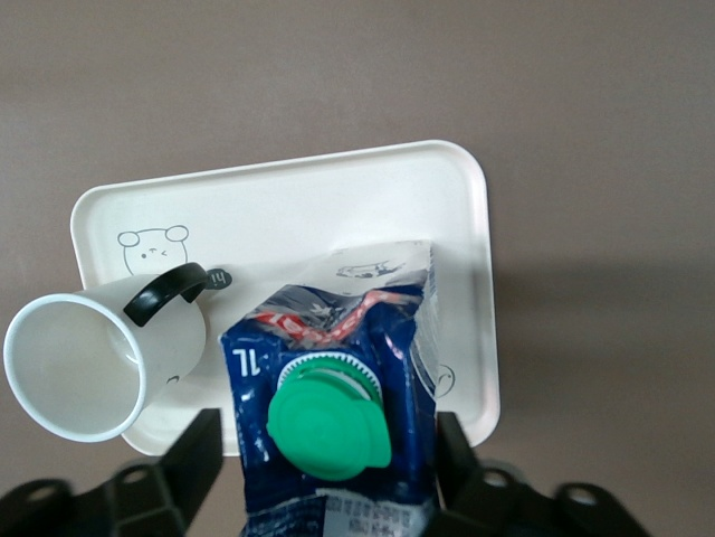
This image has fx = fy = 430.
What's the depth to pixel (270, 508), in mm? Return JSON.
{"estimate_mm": 123}
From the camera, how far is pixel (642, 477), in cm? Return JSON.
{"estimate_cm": 30.9}
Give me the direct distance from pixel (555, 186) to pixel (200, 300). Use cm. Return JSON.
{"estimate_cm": 26.9}
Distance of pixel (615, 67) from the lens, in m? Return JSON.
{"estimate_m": 0.266}
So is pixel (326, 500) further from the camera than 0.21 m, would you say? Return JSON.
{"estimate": false}
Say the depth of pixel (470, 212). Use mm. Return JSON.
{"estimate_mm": 291}
